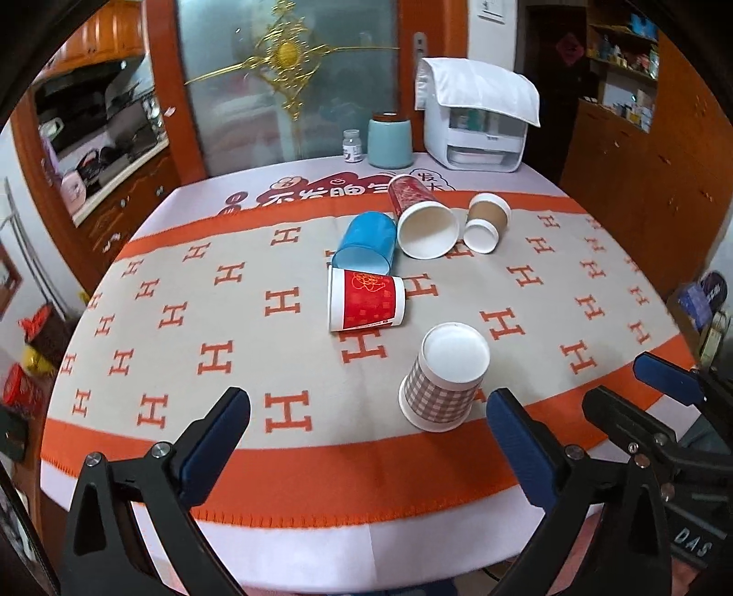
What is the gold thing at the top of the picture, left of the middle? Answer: An ornate decoration on a glass door
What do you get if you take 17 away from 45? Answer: Taking 17 away from 45 leaves 28.
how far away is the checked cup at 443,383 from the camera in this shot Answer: 0.189 meters
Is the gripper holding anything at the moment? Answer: No, its jaws are open and there is nothing between them.
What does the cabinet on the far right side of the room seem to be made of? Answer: It seems to be made of wood.
